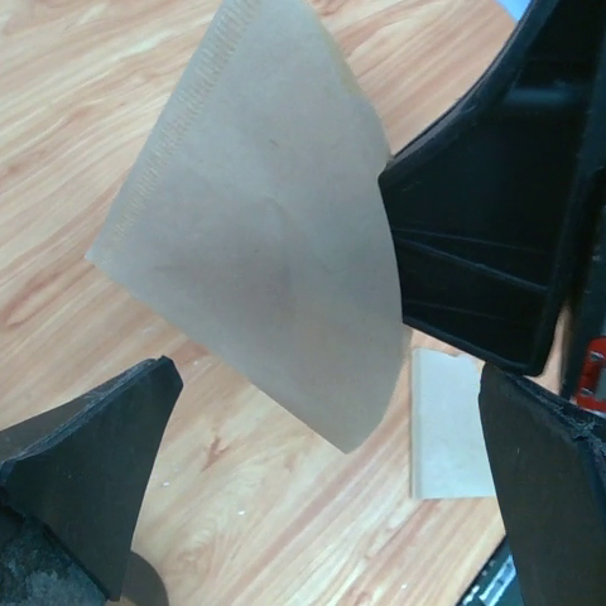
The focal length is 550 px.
In the left-right direction, the filter seen at (268, 215) is displaced from the claw by 1.4 centimeters to the left.
To be level with the filter seen at (268, 215), the gripper must still advance 3.1 centimeters.
